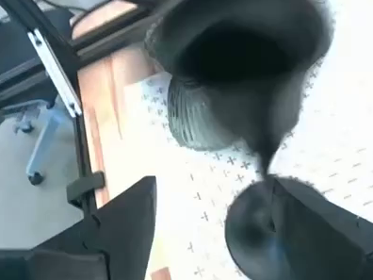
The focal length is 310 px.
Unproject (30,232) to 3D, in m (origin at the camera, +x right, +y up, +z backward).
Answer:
(-0.788, -0.466, -1.542)

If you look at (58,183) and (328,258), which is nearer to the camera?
(328,258)

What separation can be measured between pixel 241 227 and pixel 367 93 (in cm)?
30.2

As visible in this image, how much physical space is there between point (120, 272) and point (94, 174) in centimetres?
40.4

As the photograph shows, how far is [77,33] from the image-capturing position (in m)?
0.652

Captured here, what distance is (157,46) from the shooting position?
17.9cm

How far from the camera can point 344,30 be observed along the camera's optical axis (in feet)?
1.461

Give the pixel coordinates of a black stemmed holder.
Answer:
[262,163]

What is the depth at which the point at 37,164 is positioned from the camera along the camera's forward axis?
167.2cm

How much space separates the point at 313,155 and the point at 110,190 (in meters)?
0.276

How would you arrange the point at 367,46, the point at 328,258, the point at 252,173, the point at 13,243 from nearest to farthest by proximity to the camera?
1. the point at 328,258
2. the point at 252,173
3. the point at 367,46
4. the point at 13,243

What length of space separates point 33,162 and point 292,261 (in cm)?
179.5

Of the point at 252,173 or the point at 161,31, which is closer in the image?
the point at 161,31

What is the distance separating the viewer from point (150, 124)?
0.271 m

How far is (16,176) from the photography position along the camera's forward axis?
1756 mm

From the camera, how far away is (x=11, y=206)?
65.53 inches

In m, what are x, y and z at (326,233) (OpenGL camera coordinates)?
(0.032, -0.021, -0.069)

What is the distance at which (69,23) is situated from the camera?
2.219ft
